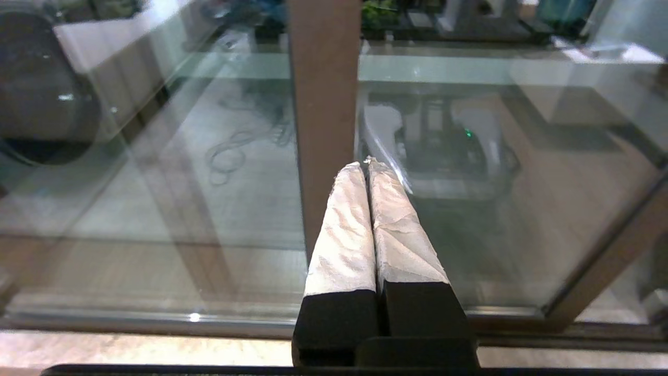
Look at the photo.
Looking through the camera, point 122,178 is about 62 centimetres away.
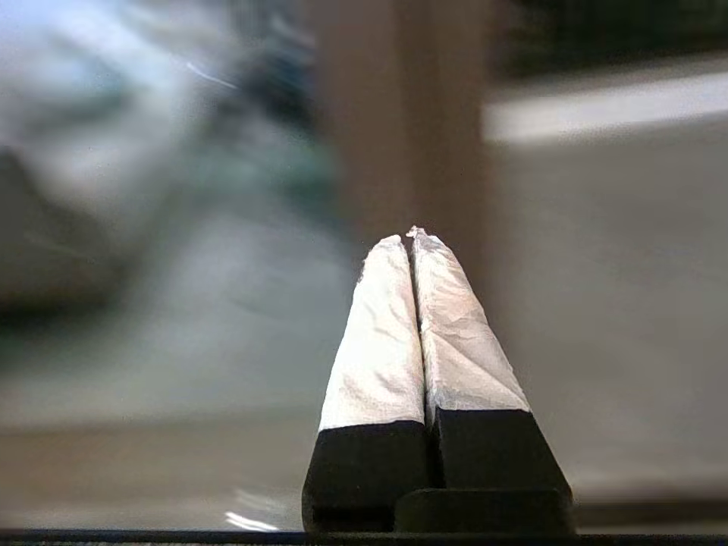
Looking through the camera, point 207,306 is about 159 centimetres away.
